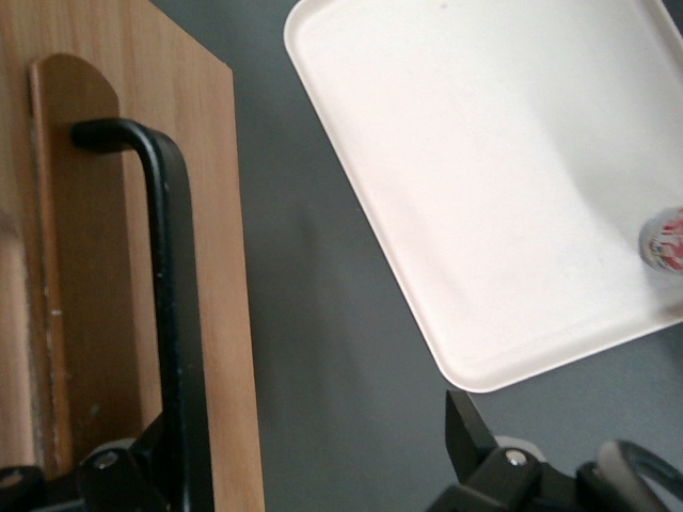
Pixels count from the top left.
In this picture, how far from the camera is the handle at (x=172, y=298)? Round it. Answer in a sentence.
Answer: The range from the camera to the handle at (x=172, y=298) is 0.11m.
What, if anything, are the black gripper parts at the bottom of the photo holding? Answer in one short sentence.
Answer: They don't appear to be holding anything.
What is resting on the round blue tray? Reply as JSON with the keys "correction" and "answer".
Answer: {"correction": "The tray is white and rectangular with rounded corners, not round and blue.", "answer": "a small object with red and white markings, partly cut off by the edge of the photo"}
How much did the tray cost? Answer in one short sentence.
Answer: The photo can't show what the tray cost.
Measure the straight-line distance from point (x=598, y=479) to the handle at (x=172, y=298). Round it. Answer in a sentence.
Answer: Going straight from point (x=598, y=479) to the handle at (x=172, y=298) covers 0.11m.
